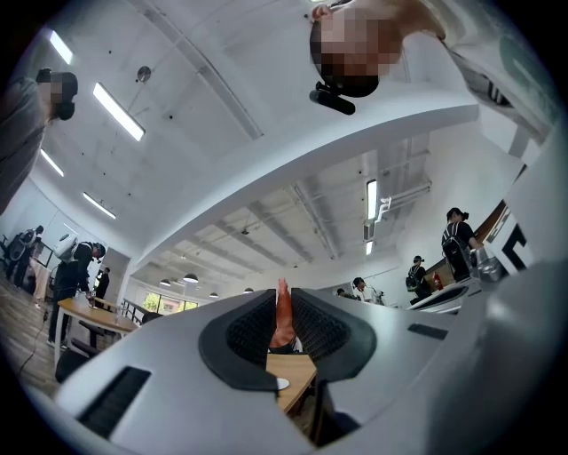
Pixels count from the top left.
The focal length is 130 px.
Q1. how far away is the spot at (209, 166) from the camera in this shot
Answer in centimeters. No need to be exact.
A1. 247

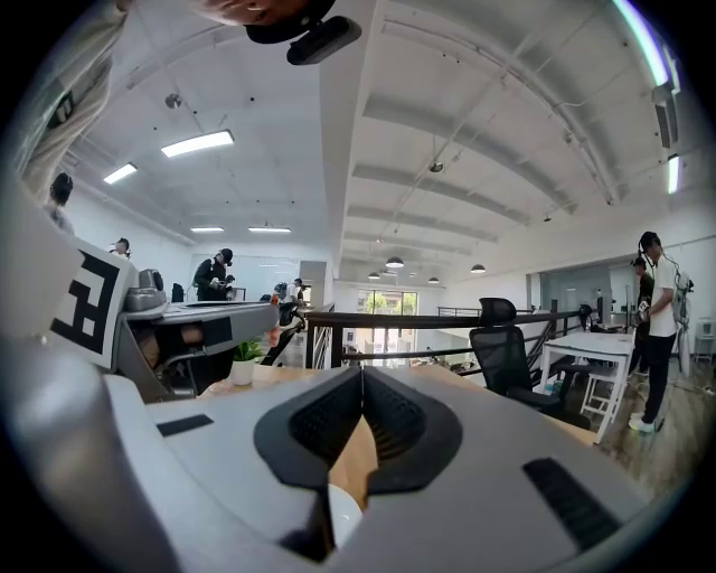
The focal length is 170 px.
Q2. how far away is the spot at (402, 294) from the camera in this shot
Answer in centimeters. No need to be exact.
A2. 622

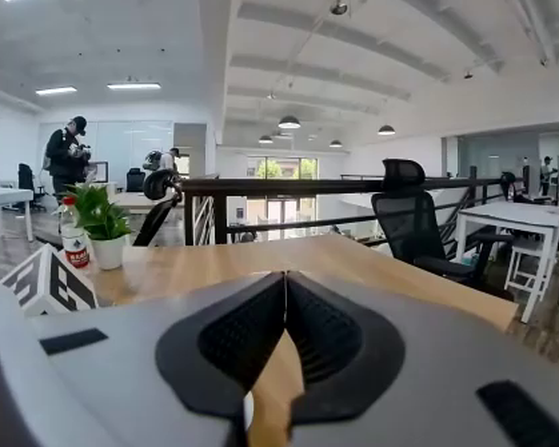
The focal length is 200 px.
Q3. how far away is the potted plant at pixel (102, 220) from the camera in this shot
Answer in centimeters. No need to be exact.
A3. 48

